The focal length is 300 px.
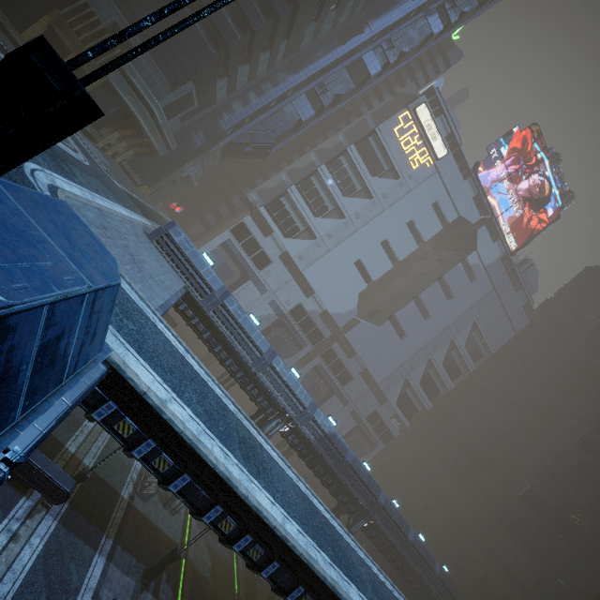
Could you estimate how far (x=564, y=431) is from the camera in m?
50.2

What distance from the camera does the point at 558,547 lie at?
36906 mm

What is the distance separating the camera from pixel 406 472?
5969cm

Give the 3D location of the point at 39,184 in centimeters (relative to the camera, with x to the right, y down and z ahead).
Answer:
(-804, -358, 927)

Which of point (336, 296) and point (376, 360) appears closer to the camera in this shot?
point (336, 296)

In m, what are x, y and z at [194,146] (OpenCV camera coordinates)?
(-12.56, -18.25, 35.72)

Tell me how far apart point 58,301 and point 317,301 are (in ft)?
160

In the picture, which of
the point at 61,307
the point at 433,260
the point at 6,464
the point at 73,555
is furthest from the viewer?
the point at 433,260

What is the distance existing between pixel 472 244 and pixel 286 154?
40.9 meters

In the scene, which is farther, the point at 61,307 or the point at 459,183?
the point at 459,183

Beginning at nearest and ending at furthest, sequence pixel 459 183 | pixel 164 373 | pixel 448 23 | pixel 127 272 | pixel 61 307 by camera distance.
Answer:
pixel 61 307 < pixel 164 373 < pixel 127 272 < pixel 448 23 < pixel 459 183

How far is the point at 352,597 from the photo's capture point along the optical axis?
9.50 metres

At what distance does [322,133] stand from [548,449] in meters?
70.7

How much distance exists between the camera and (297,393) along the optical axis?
955 inches

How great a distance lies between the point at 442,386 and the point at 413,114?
50525 millimetres

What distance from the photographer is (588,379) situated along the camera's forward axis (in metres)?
54.4

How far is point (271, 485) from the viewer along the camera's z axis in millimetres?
9703

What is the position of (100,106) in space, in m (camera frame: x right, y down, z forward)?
(-16.66, -16.19, 25.09)

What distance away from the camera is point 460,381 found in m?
64.6

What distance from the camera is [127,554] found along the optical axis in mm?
18078

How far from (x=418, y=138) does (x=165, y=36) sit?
5777cm

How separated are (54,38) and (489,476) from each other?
75919 millimetres

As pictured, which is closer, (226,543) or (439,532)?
(226,543)
